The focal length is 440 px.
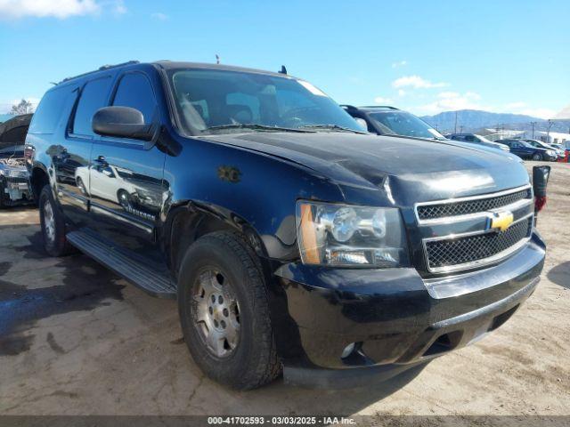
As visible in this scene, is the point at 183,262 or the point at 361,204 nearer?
the point at 361,204

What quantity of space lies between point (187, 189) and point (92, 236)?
2093mm

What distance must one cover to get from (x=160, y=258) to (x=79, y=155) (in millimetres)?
1658

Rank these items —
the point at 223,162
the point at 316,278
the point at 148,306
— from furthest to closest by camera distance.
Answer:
the point at 148,306 > the point at 223,162 > the point at 316,278

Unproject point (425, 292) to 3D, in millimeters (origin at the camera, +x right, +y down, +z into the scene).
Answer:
(607, 341, 1913)

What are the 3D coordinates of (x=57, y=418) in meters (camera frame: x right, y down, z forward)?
(-1.17, 1.05, 2.26)

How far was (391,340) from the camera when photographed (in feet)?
6.32

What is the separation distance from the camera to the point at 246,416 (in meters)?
2.29

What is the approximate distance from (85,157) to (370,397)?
303 centimetres

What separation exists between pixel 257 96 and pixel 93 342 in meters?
2.17

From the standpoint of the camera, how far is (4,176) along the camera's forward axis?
8.20m

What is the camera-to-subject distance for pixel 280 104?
354 centimetres

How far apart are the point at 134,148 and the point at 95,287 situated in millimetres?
1786

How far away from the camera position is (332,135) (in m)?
3.03

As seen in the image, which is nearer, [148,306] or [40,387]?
[40,387]

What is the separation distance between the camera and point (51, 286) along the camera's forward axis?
429 cm

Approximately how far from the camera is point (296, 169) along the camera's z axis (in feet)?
6.77

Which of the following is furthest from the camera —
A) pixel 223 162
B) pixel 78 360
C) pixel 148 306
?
pixel 148 306

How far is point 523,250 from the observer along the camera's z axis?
2582 millimetres

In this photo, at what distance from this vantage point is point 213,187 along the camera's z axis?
2391mm

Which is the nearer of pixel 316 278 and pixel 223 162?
pixel 316 278

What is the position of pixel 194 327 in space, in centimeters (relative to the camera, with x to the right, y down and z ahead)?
(-54, 68, 262)

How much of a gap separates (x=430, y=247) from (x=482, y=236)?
0.38m
